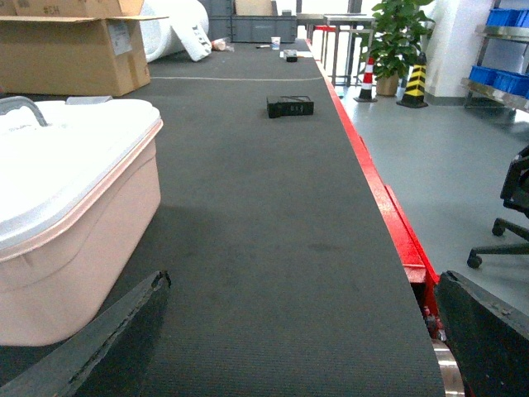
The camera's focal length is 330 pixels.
Prompt: The box seen at <83, 249>, relative to the gripper: left side or right side?
A. left
B. right
Response: A

